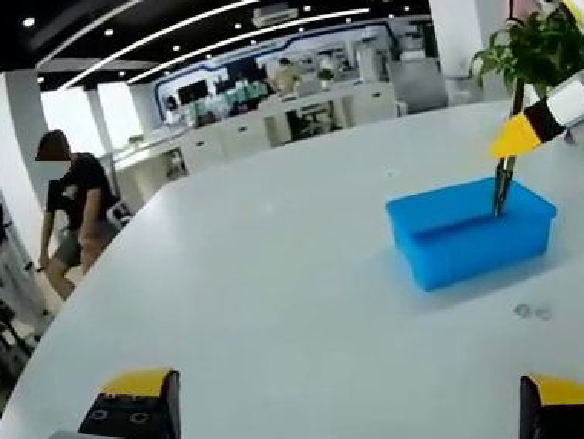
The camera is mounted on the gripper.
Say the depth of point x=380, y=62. 293.9 cm
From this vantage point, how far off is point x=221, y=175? 98.8 cm
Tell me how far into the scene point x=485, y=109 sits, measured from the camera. 90.9 cm
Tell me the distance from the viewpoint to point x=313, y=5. 440.2 cm
